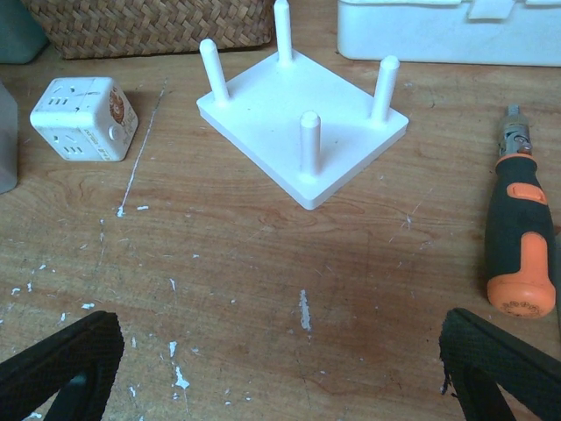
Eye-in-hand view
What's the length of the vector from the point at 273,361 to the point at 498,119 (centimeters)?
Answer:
28.1cm
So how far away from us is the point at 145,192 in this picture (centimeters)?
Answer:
29.2cm
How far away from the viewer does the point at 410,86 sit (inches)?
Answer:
13.1in
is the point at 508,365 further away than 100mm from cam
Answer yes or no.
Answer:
No
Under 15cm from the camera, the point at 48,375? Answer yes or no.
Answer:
Yes
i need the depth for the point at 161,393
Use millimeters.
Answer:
209mm
